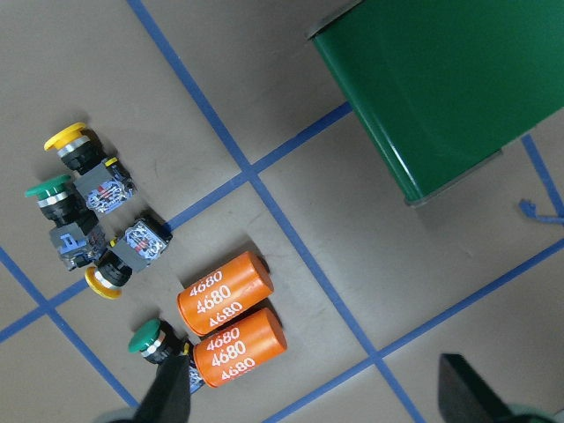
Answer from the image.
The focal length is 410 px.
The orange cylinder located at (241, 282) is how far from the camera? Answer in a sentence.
The orange cylinder located at (241, 282) lies at roughly 36.1 centimeters from the camera.
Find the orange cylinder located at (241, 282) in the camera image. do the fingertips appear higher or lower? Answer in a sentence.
In the camera image, the fingertips appear lower than the orange cylinder located at (241, 282).
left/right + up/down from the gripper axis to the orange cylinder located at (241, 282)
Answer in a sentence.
The alignment correction needed for the orange cylinder located at (241, 282) in the end effector's frame is 5.0 centimeters left and 2.5 centimeters down.
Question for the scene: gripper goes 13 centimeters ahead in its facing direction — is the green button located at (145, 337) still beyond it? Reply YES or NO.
YES.
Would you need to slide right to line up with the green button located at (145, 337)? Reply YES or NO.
NO.
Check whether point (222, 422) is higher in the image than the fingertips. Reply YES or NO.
NO.
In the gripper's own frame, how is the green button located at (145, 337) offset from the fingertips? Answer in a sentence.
In the end effector's own frame, reaching the green button located at (145, 337) takes a move of 14.3 centimeters left, 8.2 centimeters down and 21.5 centimeters forward.
